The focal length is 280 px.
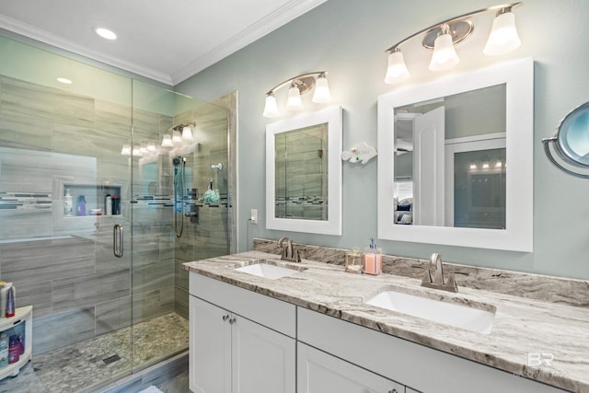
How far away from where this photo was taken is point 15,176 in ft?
6.34

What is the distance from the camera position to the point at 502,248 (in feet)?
3.76

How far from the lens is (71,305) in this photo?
2199 mm

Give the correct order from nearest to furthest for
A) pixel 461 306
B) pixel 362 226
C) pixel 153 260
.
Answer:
pixel 461 306 < pixel 362 226 < pixel 153 260

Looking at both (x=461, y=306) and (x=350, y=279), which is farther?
(x=350, y=279)

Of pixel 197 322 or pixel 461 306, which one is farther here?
pixel 197 322

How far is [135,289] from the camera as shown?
231cm

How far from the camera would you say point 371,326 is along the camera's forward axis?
2.90 feet

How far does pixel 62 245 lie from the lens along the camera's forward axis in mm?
2156

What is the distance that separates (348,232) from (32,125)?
2.31 metres

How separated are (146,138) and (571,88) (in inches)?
99.3

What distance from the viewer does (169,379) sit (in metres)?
1.97

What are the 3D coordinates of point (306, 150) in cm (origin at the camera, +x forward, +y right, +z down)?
(184, 8, -30)

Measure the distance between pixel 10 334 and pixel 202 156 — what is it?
174 centimetres

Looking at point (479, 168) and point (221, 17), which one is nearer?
point (479, 168)

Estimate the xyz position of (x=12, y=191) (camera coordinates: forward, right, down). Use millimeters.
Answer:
(1938, -1969, -32)

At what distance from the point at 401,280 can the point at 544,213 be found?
62 cm

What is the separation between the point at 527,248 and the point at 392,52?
1.06 metres

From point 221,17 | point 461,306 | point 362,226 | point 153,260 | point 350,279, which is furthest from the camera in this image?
point 153,260

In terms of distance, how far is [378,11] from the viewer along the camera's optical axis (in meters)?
1.51

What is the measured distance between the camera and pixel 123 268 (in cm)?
232

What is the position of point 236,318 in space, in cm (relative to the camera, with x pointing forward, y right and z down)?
(138, -29, 61)

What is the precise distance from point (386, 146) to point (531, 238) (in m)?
0.72
